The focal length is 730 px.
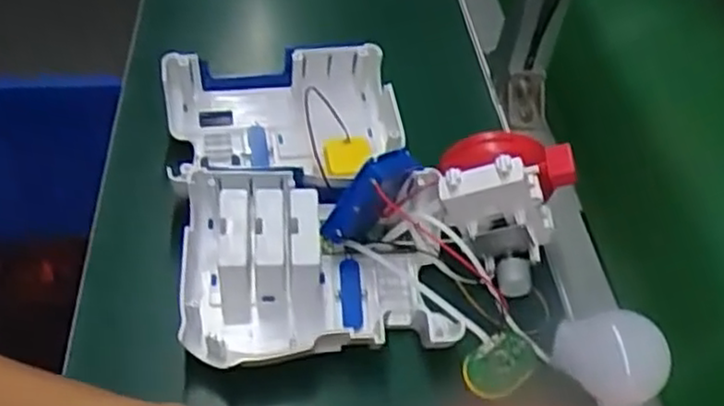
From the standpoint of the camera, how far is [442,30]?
122.2 cm

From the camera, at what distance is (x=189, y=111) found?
61.8 centimetres

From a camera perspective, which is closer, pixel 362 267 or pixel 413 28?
pixel 362 267

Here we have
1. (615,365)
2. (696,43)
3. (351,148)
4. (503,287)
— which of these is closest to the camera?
(615,365)

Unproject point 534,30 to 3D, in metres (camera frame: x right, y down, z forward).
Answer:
(0.148, -0.148, 0.627)

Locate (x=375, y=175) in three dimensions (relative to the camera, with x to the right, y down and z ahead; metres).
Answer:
(0.009, -0.018, 0.482)

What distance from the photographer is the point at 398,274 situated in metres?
0.517

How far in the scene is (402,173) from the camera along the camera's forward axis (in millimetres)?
513

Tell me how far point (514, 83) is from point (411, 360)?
0.292m

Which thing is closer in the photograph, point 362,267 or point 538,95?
point 362,267

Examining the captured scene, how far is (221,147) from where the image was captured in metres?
0.588

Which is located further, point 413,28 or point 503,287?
point 413,28

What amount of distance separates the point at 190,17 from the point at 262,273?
1.287 meters

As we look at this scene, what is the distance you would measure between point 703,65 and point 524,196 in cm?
55.1

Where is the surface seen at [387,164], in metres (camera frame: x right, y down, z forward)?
(0.017, -0.026, 0.493)

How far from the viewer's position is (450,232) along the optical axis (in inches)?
20.25

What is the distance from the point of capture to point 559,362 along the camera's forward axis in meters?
0.493

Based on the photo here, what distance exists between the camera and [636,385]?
465 mm

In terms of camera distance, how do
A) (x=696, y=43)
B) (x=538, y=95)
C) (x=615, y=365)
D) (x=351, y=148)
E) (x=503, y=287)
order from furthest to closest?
(x=696, y=43), (x=538, y=95), (x=351, y=148), (x=503, y=287), (x=615, y=365)

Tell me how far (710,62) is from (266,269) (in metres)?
0.691

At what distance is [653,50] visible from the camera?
936 mm

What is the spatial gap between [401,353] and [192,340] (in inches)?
5.61

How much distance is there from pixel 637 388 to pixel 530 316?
0.307 feet
